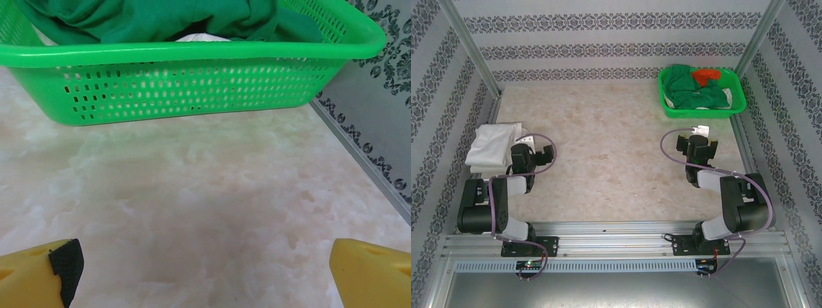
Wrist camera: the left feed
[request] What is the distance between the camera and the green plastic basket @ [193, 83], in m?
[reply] 0.222 m.
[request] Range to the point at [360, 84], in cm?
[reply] 32.9 cm.
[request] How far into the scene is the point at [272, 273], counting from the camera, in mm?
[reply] 182 mm.
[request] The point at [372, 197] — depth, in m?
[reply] 0.239 m.
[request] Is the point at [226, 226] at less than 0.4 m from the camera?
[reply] Yes.
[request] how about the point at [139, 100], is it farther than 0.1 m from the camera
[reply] Yes.
